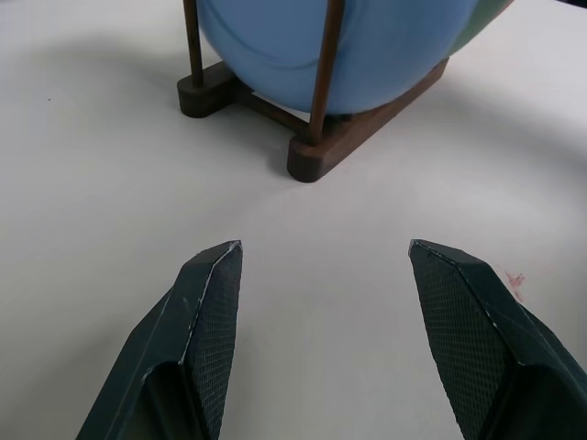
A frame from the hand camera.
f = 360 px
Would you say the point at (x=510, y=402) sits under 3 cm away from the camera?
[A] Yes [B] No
[B]
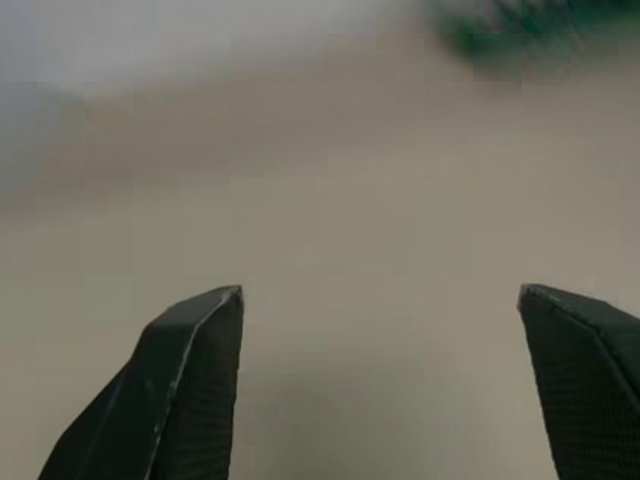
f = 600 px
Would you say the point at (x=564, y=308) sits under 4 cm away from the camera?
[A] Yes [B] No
[B]
